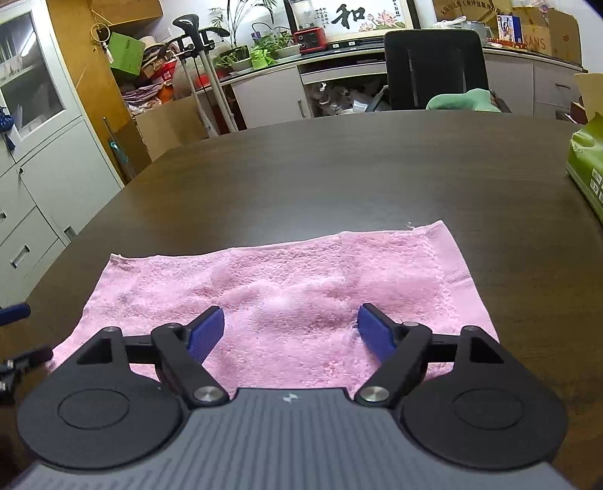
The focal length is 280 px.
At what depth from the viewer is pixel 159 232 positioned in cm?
32.8

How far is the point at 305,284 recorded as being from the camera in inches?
7.72

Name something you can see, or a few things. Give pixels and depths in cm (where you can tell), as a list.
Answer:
- black chair [432,68]: 90.0 cm
- dark table [339,177]: 30.5 cm
- pink towel [287,286]: 20.0 cm
- green tissue pack [588,177]

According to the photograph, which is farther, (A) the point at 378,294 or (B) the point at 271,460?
(A) the point at 378,294

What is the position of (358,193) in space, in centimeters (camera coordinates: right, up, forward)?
(6.4, 5.3, 27.1)

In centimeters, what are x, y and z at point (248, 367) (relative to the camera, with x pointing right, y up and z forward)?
(-2.7, -7.2, 15.8)

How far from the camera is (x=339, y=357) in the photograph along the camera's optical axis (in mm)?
151

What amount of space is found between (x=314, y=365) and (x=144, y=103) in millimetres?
2173

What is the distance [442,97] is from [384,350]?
1.13 meters

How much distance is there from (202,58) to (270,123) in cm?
56.0

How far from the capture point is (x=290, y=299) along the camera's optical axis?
19.0cm

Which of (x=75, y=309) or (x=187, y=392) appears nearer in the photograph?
(x=187, y=392)

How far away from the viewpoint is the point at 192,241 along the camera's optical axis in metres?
0.29

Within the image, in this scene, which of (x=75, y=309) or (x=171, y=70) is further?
(x=171, y=70)

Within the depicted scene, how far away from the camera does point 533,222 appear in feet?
0.58

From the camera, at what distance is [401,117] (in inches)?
15.98

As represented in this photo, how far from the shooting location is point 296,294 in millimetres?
192

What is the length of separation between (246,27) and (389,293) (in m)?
2.07
